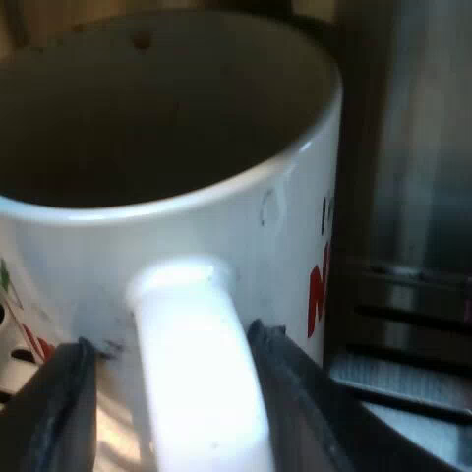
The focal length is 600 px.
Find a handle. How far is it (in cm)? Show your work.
Location: (204, 395)
Edge pixels: (144, 379), (252, 359)
Span in pixels = √((252 − 144)² + (379 − 359)²) = 110 px
Physical span ≈ 1.8 cm
Depth = focal length × physical span / span in pixels = 600 × 1.8 / 110 = 9.8 cm
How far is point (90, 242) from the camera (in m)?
0.108
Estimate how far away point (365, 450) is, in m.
0.079
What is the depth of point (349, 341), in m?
0.190
